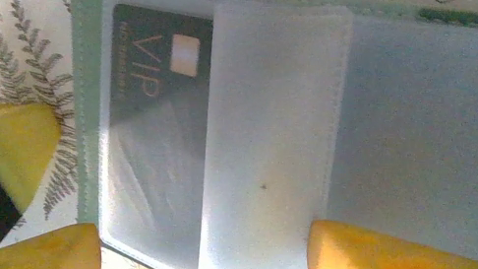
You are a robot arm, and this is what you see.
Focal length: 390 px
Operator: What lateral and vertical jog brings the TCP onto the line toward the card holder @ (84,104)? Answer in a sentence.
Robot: The in-plane displacement between the gripper axis and the card holder amounts to 45 millimeters left and 5 millimeters up.
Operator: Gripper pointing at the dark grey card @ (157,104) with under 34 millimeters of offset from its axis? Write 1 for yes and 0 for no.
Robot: 1
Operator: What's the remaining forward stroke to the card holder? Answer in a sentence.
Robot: Projected onto the approach axis, the distance from the fingertips to the card holder comes to 64 millimeters.
